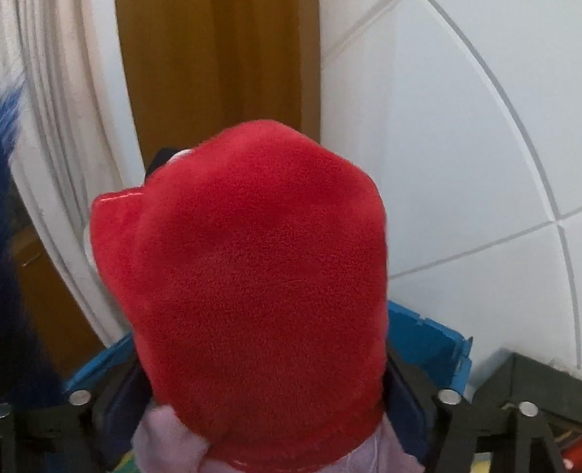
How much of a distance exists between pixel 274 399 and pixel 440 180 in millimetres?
479

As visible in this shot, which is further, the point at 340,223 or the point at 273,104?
the point at 273,104

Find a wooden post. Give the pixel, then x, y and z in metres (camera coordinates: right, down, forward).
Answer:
(212, 63), at (-0.115, -0.271, 0.405)

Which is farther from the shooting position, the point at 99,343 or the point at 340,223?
the point at 99,343

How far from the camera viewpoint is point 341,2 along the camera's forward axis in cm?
37.9

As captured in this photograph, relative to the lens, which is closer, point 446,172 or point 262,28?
point 262,28

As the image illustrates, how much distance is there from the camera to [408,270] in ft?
1.905

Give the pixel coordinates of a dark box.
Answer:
(537, 382)

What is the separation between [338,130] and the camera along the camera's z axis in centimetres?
51.8

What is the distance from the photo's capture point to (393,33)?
37.0 centimetres

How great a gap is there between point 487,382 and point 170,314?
68.9 cm

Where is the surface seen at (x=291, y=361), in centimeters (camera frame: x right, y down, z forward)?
(0.1, 3.3, 7.6)

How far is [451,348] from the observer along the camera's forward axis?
1.153 feet

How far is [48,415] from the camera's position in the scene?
5.1 cm

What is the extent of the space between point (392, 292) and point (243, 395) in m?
0.607

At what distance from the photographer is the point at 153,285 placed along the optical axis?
7.1 centimetres

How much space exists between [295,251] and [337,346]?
0.030 meters

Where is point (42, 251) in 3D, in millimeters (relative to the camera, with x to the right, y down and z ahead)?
(-1053, 52, 969)

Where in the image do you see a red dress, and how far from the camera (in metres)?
(256, 289), 0.072 metres

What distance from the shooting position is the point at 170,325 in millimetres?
71
